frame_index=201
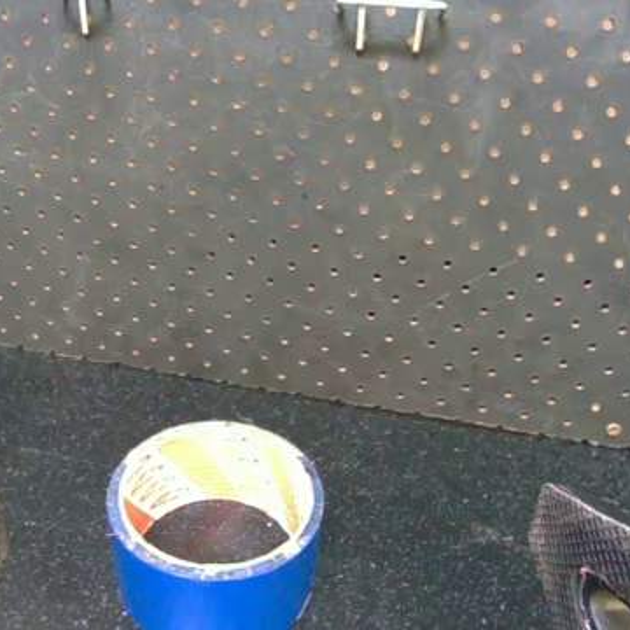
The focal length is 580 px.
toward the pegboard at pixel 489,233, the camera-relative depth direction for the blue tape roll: farther
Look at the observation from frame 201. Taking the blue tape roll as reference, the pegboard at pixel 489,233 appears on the right side in the photo.
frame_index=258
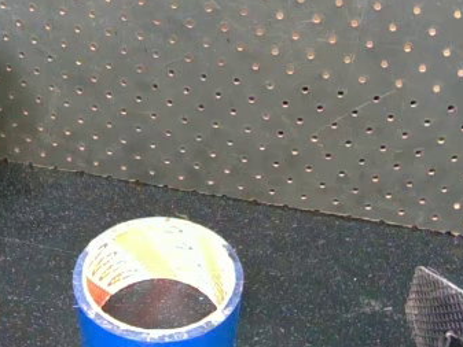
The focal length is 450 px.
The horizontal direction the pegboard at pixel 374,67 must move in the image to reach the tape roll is left.
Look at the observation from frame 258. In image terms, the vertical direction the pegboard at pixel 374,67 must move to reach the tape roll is down.
